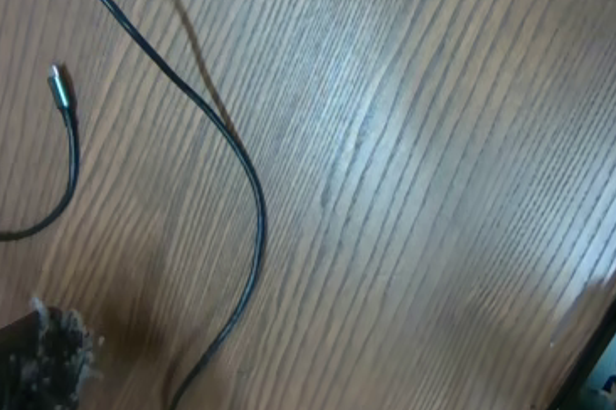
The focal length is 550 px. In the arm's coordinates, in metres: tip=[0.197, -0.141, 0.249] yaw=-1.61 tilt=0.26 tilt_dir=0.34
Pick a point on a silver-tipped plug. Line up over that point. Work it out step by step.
Silver-tipped plug: pixel (56, 81)
Where the gripper would land: (399, 117)
Offset right in the picture: about -0.231 m
Offset up in the picture: about 0.020 m
Picture right, in the arm's axes = (cos(yaw), sin(yaw)) = (cos(-1.61), sin(-1.61)) = (-0.039, -0.999)
Picture up, in the arm's axes = (-sin(yaw), cos(yaw)) = (0.999, -0.039)
Move = offset right * picture right + offset up * picture up = -0.231 * (-0.039, -0.999) + 0.020 * (0.999, -0.039) = (0.029, 0.230) m
Target = tip + move = (0.197, -0.141) + (0.029, 0.230) = (0.226, 0.089) m
Length of the move = sqrt(0.029^2 + 0.230^2) = 0.232 m
Already lined up (within 0.02 m)? 0.232 >= 0.02, so no
